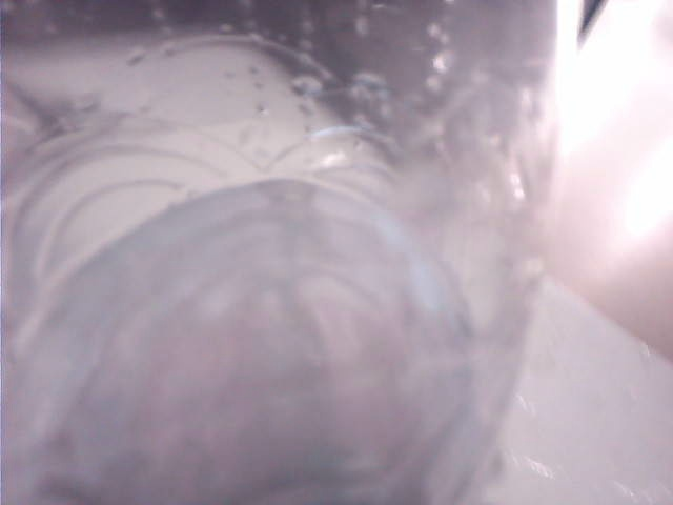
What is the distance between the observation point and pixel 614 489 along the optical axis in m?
0.252

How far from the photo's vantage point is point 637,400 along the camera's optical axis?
30.0 centimetres

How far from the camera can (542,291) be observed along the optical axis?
350 millimetres

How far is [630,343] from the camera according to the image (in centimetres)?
33.6

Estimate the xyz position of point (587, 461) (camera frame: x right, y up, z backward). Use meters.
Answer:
(0.132, -0.114, -0.260)

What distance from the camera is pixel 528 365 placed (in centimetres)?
29.9

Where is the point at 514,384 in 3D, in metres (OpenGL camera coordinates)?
(0.102, -0.079, -0.284)

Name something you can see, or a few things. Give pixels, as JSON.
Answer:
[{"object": "clear bottle", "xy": [263, 317]}]

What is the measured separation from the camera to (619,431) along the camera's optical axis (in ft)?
0.917

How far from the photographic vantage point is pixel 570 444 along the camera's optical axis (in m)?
0.265

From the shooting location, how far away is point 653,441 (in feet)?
0.921
